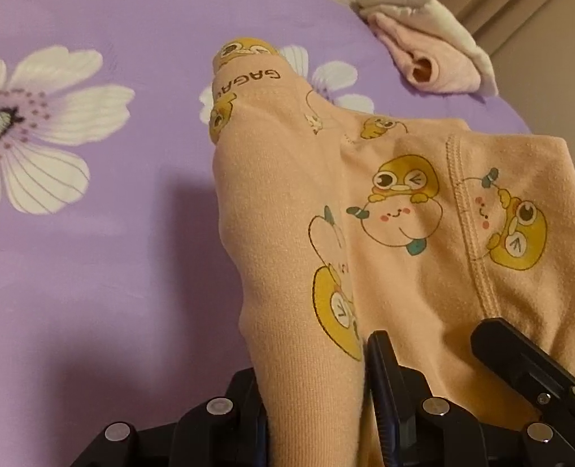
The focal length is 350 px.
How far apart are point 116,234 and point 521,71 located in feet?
5.17

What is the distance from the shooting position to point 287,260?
3.50 inches

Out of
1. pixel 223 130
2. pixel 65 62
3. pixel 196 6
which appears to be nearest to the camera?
pixel 223 130

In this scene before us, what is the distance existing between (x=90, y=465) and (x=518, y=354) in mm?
134

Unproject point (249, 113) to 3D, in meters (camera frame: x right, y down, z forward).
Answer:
(-0.014, -0.041, 0.115)

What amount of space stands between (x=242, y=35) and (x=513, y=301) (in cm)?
45.1

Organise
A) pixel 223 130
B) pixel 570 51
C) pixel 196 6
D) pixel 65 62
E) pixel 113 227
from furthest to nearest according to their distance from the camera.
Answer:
pixel 570 51
pixel 196 6
pixel 65 62
pixel 113 227
pixel 223 130

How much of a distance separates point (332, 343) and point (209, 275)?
16.7 centimetres

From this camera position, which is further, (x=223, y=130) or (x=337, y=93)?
(x=337, y=93)

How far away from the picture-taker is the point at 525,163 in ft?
0.40

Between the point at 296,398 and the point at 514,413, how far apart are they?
3.87 inches

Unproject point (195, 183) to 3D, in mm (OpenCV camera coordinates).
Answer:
(-75, -41, 273)

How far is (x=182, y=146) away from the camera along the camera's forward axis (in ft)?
0.94

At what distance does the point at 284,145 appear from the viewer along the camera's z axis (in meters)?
0.11

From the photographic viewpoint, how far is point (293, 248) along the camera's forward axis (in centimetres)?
9.1

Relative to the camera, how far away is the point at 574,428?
6.7cm

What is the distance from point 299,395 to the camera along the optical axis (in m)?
0.07

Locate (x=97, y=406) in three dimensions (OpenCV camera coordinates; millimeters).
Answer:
(-109, 92, 155)

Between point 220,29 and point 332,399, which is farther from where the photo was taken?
point 220,29

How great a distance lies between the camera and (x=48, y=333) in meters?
0.16

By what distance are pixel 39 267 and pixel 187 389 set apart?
12.1 centimetres

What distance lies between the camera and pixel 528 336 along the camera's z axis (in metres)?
0.11

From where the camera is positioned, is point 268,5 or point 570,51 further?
point 570,51
